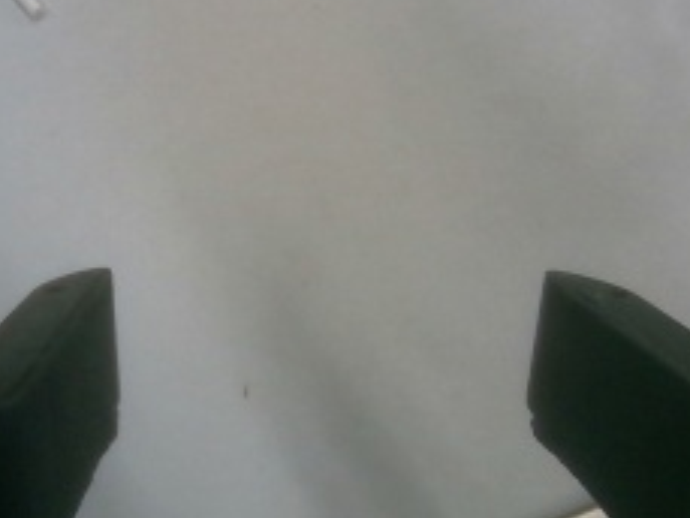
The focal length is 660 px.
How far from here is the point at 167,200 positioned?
0.571ft

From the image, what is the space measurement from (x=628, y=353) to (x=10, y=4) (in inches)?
7.40

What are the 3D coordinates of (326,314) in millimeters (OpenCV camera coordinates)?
(-5, 15, 172)

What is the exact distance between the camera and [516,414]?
0.17m

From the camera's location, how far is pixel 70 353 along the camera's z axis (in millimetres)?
78

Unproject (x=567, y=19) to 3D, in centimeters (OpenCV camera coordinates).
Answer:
(6.5, -7.1, 20.3)

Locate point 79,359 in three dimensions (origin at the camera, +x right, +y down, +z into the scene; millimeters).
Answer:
(-34, 13, 81)

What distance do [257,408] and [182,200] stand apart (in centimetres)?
5.9

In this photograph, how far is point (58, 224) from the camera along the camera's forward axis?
0.554 feet

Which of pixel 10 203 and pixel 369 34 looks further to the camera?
pixel 369 34

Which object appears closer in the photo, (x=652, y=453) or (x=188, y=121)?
(x=652, y=453)

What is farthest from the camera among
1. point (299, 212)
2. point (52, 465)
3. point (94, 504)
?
point (299, 212)

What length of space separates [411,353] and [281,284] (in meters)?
0.04

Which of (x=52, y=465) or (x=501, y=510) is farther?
(x=501, y=510)

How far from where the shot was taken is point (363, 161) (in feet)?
0.60

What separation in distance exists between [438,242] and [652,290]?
58 millimetres

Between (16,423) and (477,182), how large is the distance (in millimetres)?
146

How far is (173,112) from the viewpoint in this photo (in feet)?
0.59

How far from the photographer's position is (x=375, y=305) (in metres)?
0.17

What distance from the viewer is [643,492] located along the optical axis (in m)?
0.08

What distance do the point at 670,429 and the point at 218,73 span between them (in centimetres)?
14.9

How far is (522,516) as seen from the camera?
0.17 m

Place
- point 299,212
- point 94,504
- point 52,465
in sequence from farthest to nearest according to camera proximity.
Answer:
point 299,212 > point 94,504 > point 52,465
